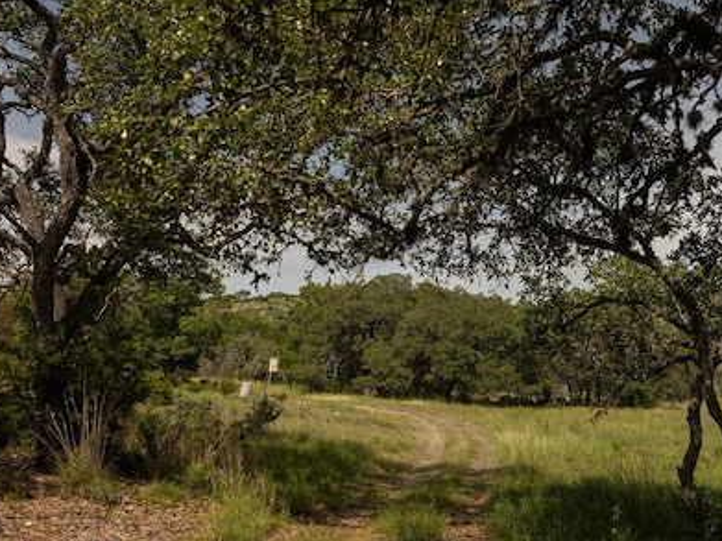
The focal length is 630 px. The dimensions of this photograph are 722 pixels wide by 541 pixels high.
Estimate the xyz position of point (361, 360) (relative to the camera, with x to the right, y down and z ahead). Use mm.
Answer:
(168, 10061, 69562)

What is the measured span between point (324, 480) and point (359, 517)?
160cm

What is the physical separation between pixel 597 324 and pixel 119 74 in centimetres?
817

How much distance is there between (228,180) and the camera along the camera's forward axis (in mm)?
4896

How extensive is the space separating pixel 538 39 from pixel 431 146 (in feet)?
4.26

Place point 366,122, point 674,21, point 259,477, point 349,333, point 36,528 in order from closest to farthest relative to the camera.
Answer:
point 674,21 < point 366,122 < point 36,528 < point 259,477 < point 349,333

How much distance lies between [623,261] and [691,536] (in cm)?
614

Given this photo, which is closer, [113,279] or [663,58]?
[663,58]

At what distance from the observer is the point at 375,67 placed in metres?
4.98

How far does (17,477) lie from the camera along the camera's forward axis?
10211 mm

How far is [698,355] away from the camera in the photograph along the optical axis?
5796 millimetres

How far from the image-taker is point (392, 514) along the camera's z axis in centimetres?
967

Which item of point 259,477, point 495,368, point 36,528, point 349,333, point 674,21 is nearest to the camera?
point 674,21

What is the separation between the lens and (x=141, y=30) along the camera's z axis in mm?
10010

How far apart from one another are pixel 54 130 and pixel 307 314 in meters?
65.8

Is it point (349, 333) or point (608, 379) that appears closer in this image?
point (608, 379)

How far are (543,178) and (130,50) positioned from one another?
735cm

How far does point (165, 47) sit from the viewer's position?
6.44 meters

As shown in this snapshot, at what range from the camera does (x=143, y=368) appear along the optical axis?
11.9 meters

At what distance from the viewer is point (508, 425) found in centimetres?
2711

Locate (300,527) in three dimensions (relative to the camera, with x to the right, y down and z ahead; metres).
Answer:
(-0.91, 3.93, 9.57)

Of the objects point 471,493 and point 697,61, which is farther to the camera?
point 471,493

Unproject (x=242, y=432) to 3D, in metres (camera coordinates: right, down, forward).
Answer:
(-2.31, 3.26, 12.79)
